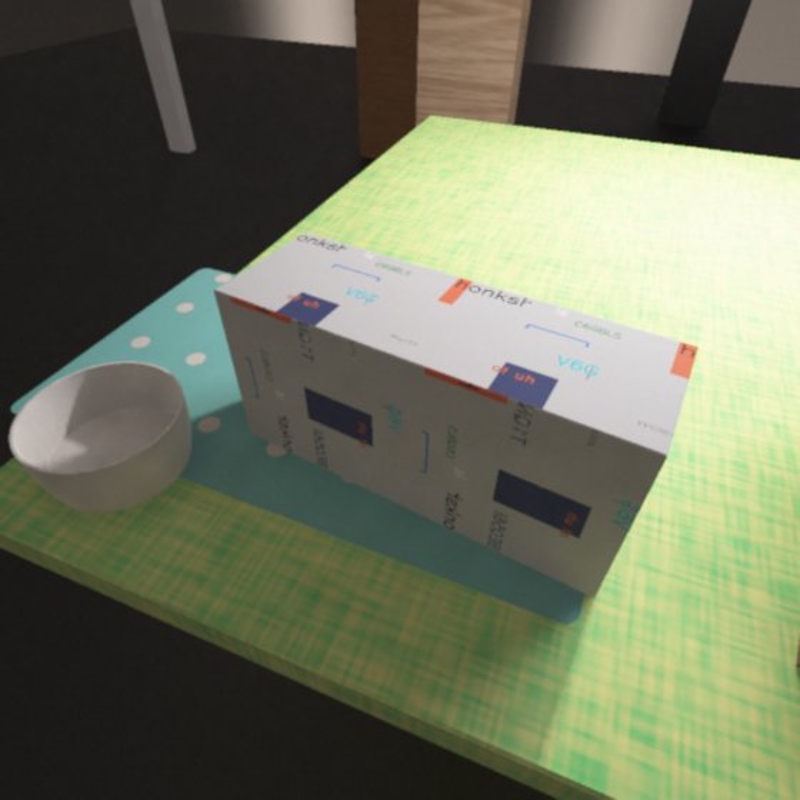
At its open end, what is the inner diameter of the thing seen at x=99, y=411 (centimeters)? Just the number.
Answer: 9.9
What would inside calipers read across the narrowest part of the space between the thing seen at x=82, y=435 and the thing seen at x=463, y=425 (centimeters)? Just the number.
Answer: 3.6
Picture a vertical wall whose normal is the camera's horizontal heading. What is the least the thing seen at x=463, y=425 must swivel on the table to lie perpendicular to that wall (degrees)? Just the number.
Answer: 60
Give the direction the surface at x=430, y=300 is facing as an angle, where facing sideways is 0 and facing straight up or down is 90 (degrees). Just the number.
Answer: 90
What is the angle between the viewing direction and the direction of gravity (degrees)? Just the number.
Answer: 47
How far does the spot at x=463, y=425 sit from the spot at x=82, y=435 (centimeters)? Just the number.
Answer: 27.9
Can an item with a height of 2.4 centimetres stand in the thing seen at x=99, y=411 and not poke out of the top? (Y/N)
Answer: Y
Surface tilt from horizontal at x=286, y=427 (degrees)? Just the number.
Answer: 90
